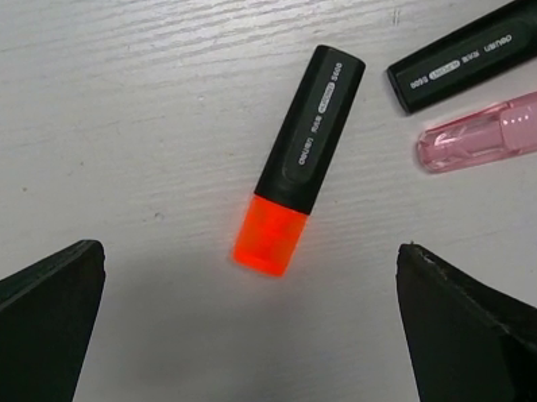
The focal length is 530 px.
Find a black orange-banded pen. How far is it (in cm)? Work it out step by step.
Location: (296, 169)
Opposite edges: (256, 268), (342, 53)
Apparent size = √((342 - 256)² + (268 - 53)²) = 232 px
Actual size ≈ 10.3 cm
Distance = focal length · actual size / apparent size = 530 · 10.3 / 232 = 23.5 cm
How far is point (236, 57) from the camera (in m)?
0.240
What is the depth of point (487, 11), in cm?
24.2
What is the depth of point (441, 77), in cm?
23.3
